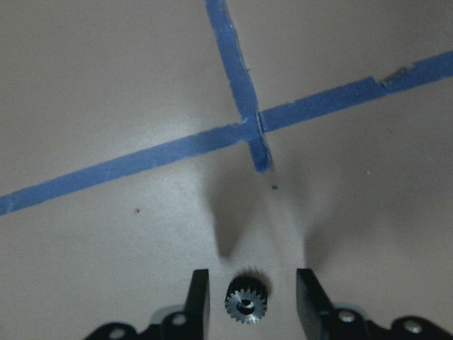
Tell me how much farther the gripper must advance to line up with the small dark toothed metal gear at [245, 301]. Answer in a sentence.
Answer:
The forward distance from the fingertips along the tool axis to the small dark toothed metal gear at [245, 301] is 1.0 cm.
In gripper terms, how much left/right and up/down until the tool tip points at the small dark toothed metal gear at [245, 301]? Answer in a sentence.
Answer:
Lining the jaws up with the small dark toothed metal gear at [245, 301] requires a translation of 0.2 cm to the left and 1.2 cm down.
